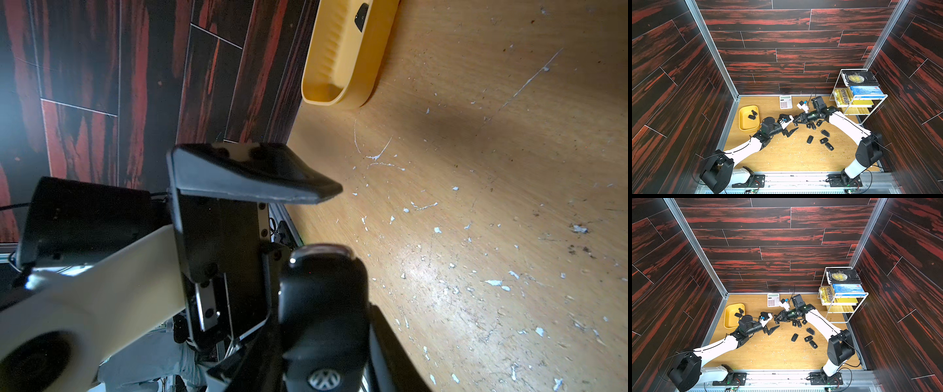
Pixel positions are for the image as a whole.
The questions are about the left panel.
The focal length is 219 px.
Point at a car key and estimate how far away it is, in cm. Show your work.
Pixel: (321, 312)
Opposite edges: (279, 319), (369, 317)
Apparent size = sqrt((369 - 279)**2 + (319 - 317)**2) = 90 px
Real size ~ 3.1 cm
Depth = focal length * real size / apparent size = 219 * 3.1 / 90 = 7.5 cm
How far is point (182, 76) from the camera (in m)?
0.510
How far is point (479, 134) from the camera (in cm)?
24.9
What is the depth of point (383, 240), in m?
0.341
